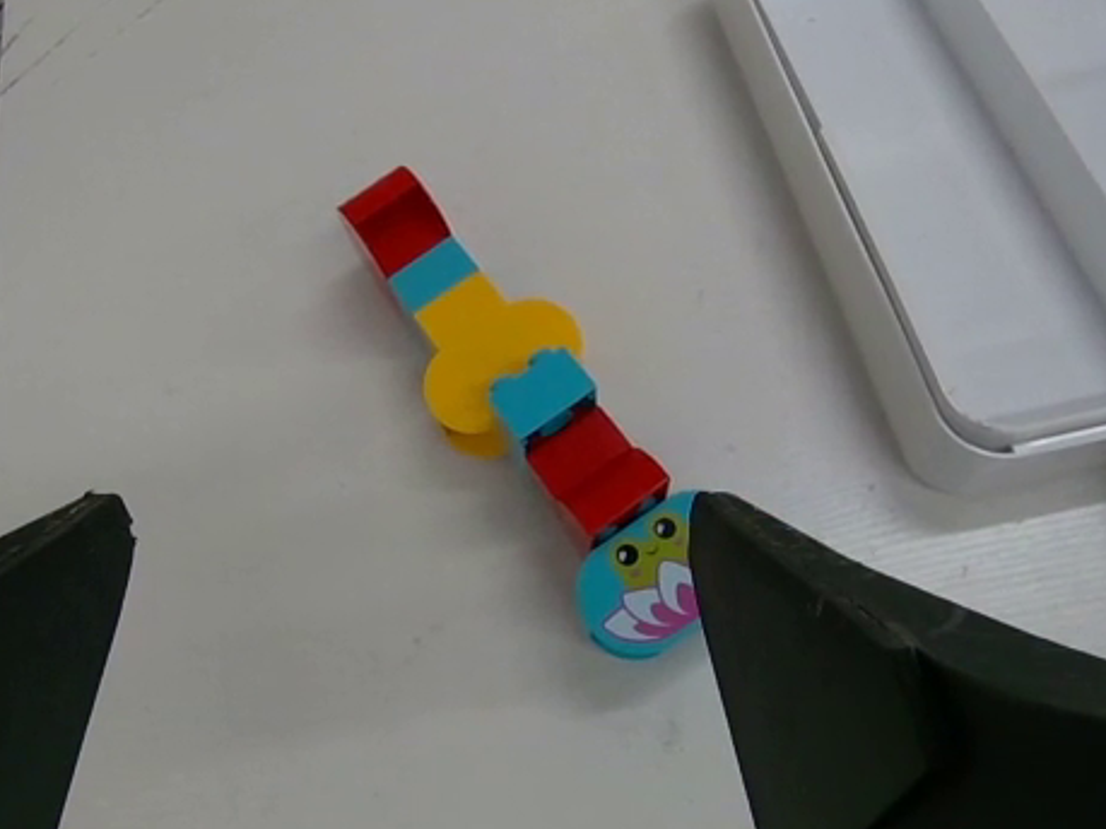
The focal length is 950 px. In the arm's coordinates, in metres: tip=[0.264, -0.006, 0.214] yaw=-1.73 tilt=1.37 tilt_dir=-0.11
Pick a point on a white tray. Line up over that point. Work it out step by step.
White tray: at (965, 25)
Going straight down, the gripper lands at: (554, 719)
Error right in the picture ≈ 0.189 m
Error up in the picture ≈ 0.262 m
Picture right, in the arm's axes = (cos(yaw), sin(yaw)) = (cos(-1.73), sin(-1.73)) = (-0.159, -0.987)
Picture up, in the arm's axes = (-sin(yaw), cos(yaw)) = (0.987, -0.159)
Move = error right · picture right + error up · picture up = 0.189 · (-0.159, -0.987) + 0.262 · (0.987, -0.159) = (0.229, -0.228) m
New position = tip + move = (0.264, -0.006) + (0.229, -0.228) = (0.493, -0.234) m
Length of the move = √(0.229² + (-0.228)²) = 0.323 m
Lined up to begin with (within 0.02 m)? 0.323 ≥ 0.02, so no
